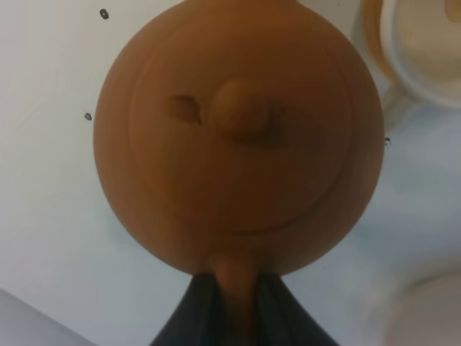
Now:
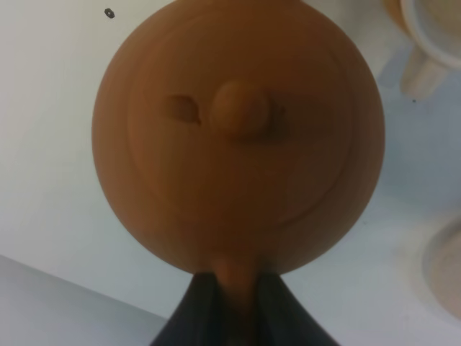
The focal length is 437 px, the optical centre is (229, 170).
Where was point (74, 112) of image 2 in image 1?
[49, 108]
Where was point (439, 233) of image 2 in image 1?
[395, 292]
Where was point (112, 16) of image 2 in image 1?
[107, 16]
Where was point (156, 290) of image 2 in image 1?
[97, 317]
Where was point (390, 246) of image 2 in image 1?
[345, 300]
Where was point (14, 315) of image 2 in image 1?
out of view
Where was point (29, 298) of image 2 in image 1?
out of view
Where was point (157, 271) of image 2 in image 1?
[101, 295]
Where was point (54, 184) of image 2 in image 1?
[13, 182]
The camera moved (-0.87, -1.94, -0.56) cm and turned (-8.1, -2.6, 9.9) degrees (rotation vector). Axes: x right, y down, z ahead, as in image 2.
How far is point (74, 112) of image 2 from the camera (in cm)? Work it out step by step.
Match in image 1: (49, 108)
Lens distortion: small
Without the rotation = (49, 108) rotated by (8.1, 2.6, -9.9) degrees = (54, 76)
Parallax in y = 76 - 112 = -36 px
Pixels from centre = 76 - 170 = -94 px
Depth = (focal length * move down - pixels from centre * move ahead) / parallax = (437 * (-1.94) - (-94) * (-0.56)) / (-36) = (-847.78 - 52.64) / (-36) = -900.42 / (-36) = 25.0 cm
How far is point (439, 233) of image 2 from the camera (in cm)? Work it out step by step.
Match in image 1: (395, 292)
Lens distortion: small
Without the rotation = (395, 292) rotated by (8.1, 2.6, -9.9) degrees = (427, 198)
Parallax in y = 198 - 233 = -35 px
Pixels from centre = 198 - 170 = 28 px
Depth = (focal length * move down - pixels from centre * move ahead) / parallax = (437 * (-1.94) - 28 * (-0.56)) / (-35) = (-847.78 - (-15.68)) / (-35) = -832.1 / (-35) = 23.8 cm
